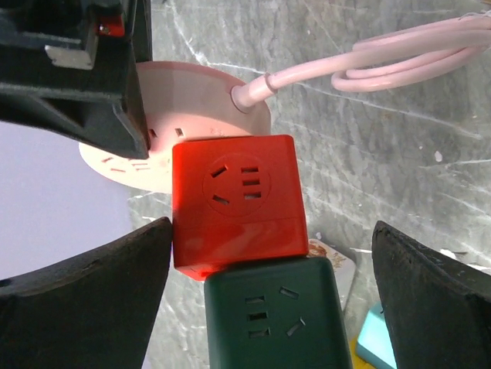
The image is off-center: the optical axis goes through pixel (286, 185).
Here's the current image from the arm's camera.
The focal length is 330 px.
How far is the round pink socket from the fingertips along the camera's axes (x right, y down, z forward)? Express x, y, z in centimeters as the signed offset from the fingertips to it.
Answer: (-3.4, -4.8, -0.7)
